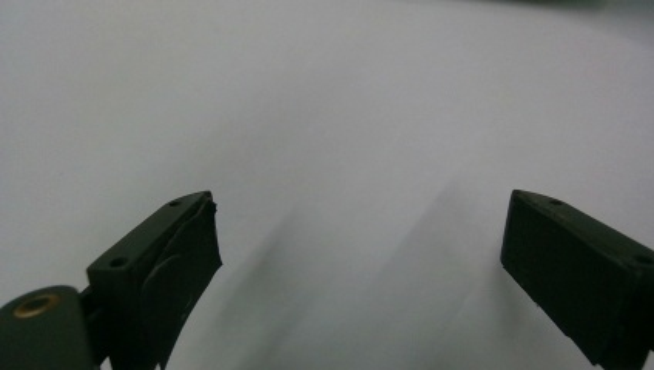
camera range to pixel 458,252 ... 4.7 inches
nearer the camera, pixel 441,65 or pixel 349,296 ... Pixel 349,296
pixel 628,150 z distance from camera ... 5.0 inches
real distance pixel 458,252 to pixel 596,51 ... 4.4 inches
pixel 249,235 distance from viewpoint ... 5.1 inches
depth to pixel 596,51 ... 5.7 inches
